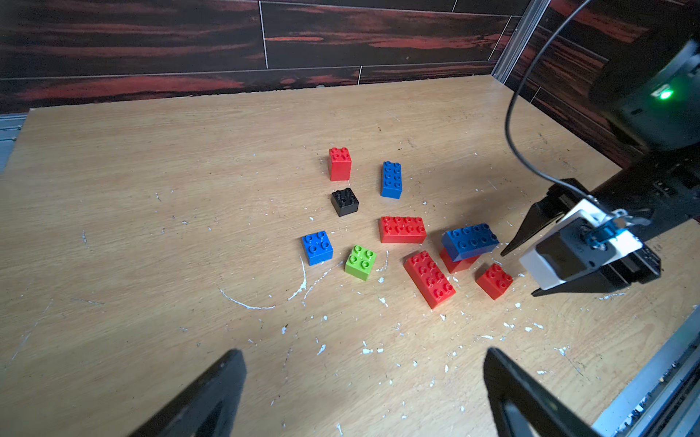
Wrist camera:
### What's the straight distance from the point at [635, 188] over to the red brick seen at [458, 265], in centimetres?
17.5 centimetres

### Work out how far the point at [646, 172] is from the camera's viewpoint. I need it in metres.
0.198 metres

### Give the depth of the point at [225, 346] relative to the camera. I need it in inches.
9.9 inches

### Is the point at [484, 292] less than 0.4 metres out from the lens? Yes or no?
yes

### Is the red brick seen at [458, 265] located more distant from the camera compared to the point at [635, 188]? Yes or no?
yes

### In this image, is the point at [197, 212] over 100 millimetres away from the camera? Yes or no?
yes

